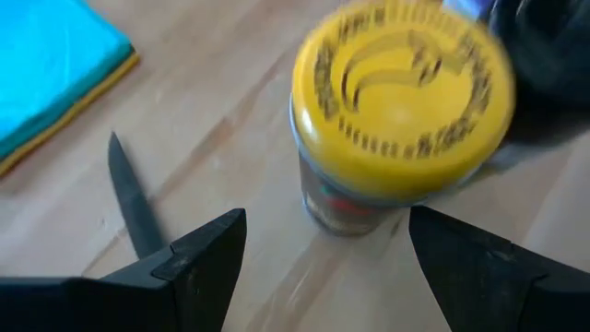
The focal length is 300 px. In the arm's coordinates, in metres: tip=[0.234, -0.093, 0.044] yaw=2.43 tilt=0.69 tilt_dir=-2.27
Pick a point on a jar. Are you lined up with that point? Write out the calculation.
Jar: at (401, 102)
Where the gripper would land if lowered vertically: (324, 221)
Offset right in the picture ≈ 0.015 m
Offset up in the picture ≈ 0.019 m
Picture right, in the arm's axes = (cos(yaw), sin(yaw)) = (cos(2.43), sin(2.43)) = (-0.757, 0.653)
Picture up, in the arm's axes = (-sin(yaw), cos(yaw)) = (-0.653, -0.757)
Move = offset right × picture right + offset up × picture up = 0.015 × (-0.757, 0.653) + 0.019 × (-0.653, -0.757) = (-0.024, -0.005) m
Target = tip + move = (0.234, -0.093) + (-0.024, -0.005) = (0.210, -0.098) m
Distance to move = √((-0.024)² + (-0.005)²) = 0.025 m
Lined up (within 0.02 m)? 0.025 ≥ 0.02, so no
